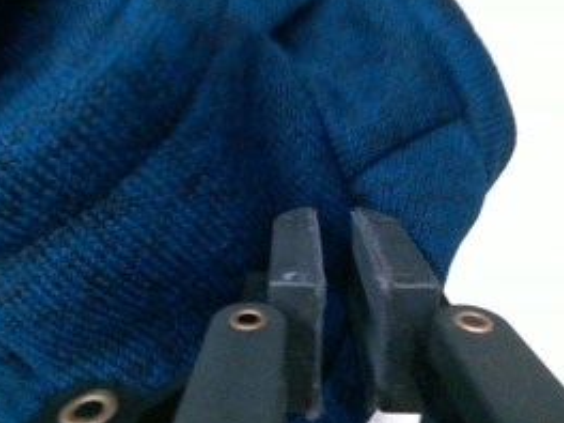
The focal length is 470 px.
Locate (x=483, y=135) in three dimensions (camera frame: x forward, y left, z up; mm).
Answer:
(100, -44, 16)

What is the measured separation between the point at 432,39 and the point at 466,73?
11 millimetres

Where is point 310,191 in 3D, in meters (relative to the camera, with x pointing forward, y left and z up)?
(0.096, -0.006, 0.004)

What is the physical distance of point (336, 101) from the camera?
0.323ft

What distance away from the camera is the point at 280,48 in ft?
0.341

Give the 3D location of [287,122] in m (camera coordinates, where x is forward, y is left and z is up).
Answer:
(0.095, -0.001, 0.018)

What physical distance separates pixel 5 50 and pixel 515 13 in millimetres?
163

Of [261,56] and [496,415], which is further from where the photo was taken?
[261,56]

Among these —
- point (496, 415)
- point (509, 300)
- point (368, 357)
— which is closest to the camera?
point (496, 415)

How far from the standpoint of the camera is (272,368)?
0.196 ft

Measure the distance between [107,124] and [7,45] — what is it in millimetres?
36

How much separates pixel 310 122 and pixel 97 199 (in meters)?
0.044

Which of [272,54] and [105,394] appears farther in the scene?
[272,54]

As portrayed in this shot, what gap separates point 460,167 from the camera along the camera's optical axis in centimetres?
9.5

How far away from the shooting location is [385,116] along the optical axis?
0.315 feet

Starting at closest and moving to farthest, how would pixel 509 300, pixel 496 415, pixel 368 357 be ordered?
1. pixel 496 415
2. pixel 368 357
3. pixel 509 300

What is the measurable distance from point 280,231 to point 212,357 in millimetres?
33

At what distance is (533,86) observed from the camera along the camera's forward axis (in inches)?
6.02

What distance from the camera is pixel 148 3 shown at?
0.265 ft

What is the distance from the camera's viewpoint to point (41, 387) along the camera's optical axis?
0.092 metres

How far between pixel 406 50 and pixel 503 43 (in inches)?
3.13

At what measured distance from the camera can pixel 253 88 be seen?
95 mm

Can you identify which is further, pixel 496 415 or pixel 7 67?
pixel 7 67
